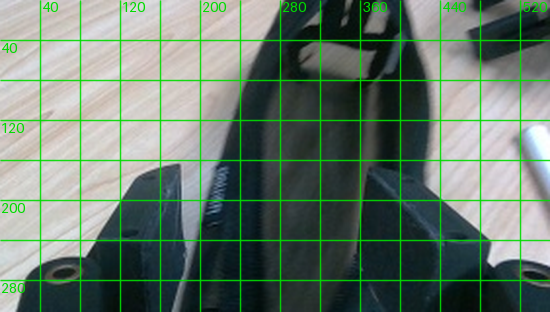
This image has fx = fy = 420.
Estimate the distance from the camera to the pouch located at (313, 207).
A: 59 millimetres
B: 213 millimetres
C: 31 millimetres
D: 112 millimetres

B

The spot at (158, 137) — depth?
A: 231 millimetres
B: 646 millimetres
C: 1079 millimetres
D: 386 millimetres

A

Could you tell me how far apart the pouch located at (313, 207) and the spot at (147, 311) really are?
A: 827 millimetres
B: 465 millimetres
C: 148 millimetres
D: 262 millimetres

C

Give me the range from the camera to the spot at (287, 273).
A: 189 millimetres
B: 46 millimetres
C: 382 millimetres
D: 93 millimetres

A

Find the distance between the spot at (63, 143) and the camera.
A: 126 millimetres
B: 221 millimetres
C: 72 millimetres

B

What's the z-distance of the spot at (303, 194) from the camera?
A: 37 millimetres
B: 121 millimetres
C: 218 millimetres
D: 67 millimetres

C

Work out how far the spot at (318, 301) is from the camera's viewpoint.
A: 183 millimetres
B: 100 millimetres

A

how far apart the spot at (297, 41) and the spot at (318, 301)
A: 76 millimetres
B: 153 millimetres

B

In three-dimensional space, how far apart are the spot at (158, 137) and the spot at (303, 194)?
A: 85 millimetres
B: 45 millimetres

A

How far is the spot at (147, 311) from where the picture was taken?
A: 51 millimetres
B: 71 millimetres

B

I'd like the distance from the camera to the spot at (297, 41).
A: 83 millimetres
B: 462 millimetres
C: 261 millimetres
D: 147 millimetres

C

